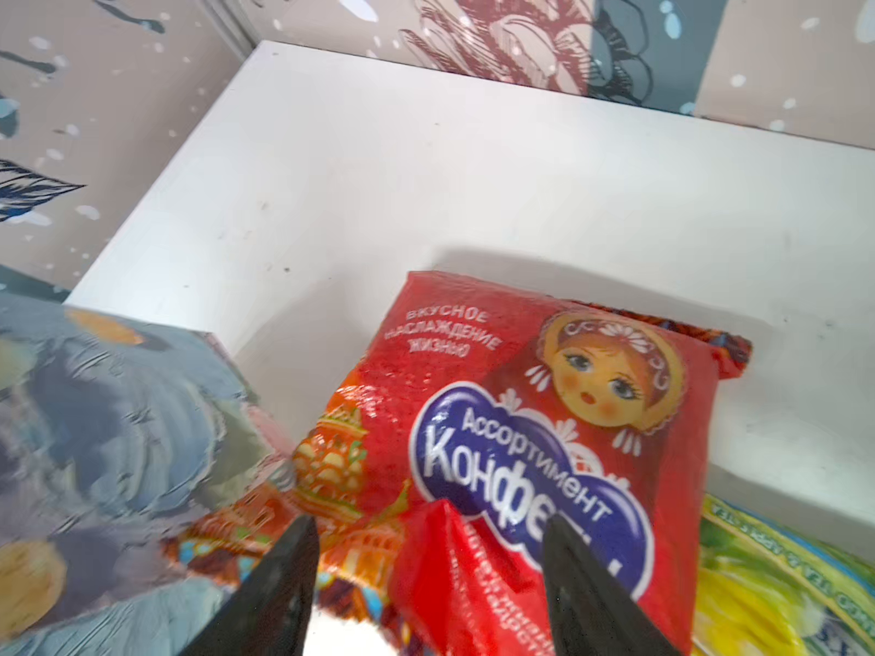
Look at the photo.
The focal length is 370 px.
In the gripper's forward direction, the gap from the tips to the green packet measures 3.2 cm.
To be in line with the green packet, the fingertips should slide 15.7 cm right.
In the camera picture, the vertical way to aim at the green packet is down.
